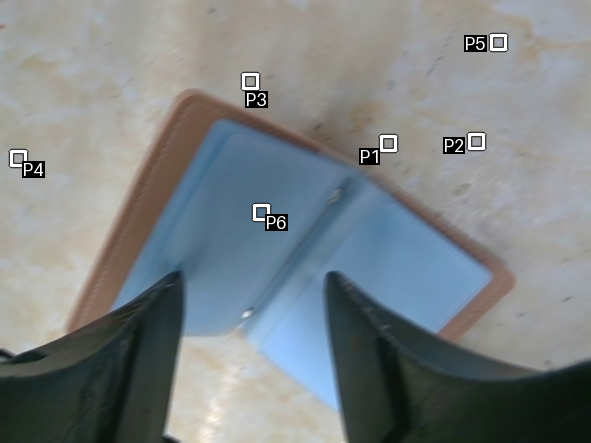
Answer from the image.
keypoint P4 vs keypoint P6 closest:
keypoint P6
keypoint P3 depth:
17 cm
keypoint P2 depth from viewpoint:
16 cm
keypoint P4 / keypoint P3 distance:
13 cm
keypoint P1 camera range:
16 cm
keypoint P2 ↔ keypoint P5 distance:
3 cm
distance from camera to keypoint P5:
15 cm
